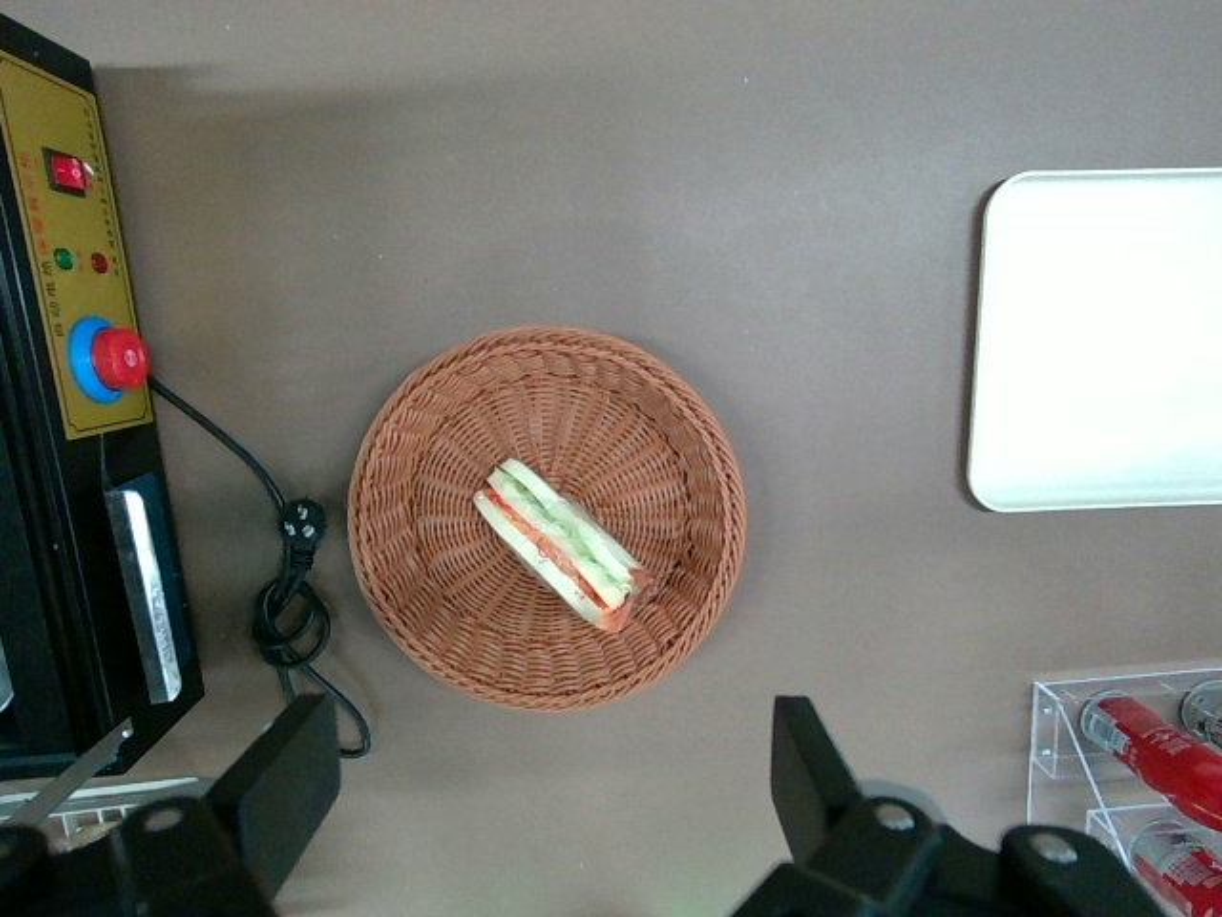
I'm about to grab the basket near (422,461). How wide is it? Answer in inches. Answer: 11.4
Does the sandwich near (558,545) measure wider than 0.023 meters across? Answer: yes
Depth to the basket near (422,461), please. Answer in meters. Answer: 0.572
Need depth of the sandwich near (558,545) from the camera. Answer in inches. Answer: 20.1
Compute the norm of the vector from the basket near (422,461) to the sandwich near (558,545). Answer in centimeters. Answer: 13.9
